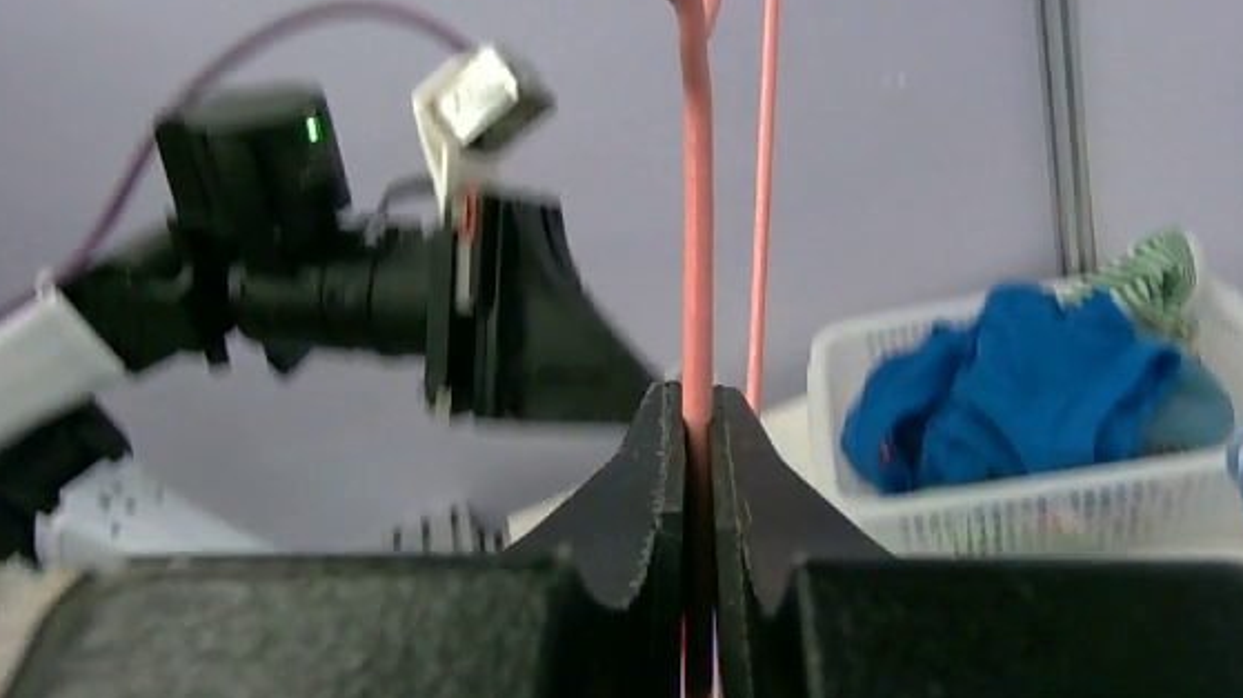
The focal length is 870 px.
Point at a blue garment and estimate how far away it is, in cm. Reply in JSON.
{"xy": [1043, 385], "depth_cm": 62.3}
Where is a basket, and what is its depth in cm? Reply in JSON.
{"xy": [1161, 501], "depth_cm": 58.6}
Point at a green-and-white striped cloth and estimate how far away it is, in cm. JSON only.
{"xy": [1152, 278], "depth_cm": 69.9}
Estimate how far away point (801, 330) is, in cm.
94.3
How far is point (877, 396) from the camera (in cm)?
67.7
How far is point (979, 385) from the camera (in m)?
0.637
